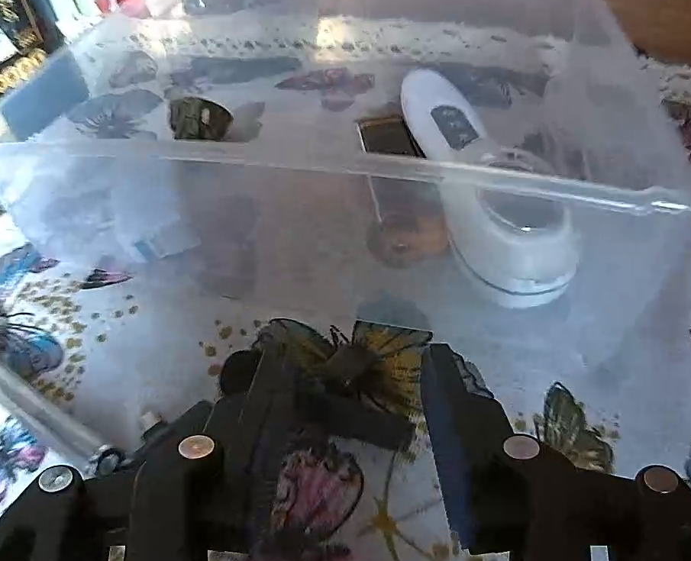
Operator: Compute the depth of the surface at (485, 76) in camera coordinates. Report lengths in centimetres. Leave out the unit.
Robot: 24.8
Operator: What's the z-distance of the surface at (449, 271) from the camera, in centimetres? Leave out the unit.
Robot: 12.9
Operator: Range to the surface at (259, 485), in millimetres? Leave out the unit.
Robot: 74
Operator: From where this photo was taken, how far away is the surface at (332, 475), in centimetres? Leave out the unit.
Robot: 13.0
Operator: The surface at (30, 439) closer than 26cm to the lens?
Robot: yes
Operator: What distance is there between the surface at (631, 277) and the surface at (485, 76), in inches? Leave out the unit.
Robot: 7.3
